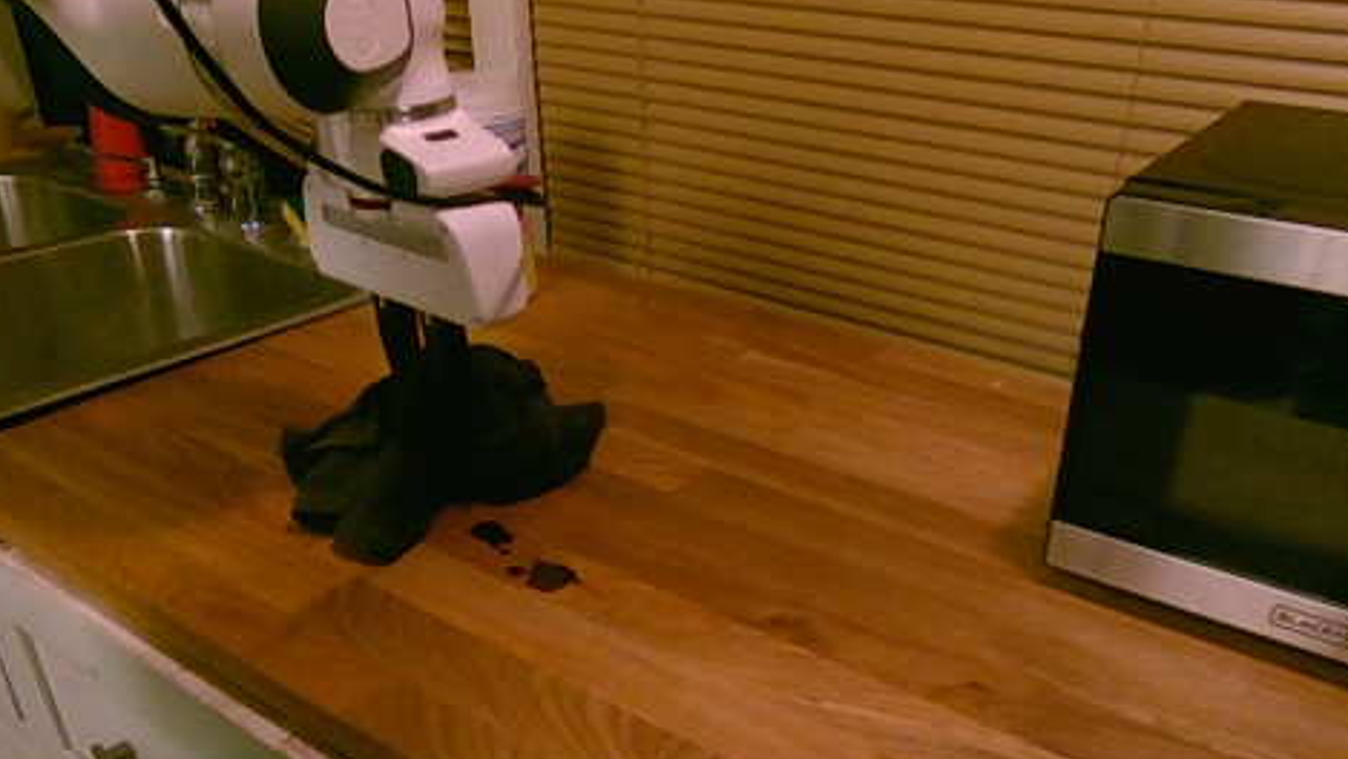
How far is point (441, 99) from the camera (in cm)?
66.5
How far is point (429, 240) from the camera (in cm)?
67.7
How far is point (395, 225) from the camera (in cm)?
69.9
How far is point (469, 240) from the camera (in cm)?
64.4
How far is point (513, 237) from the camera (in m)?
0.663
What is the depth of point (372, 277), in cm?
73.8
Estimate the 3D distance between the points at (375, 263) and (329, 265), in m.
0.064
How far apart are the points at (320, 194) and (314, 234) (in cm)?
3.5
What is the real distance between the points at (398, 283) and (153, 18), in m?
0.204
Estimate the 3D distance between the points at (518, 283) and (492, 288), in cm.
1.9
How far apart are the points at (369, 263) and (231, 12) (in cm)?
21.0
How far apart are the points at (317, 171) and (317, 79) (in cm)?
18.9
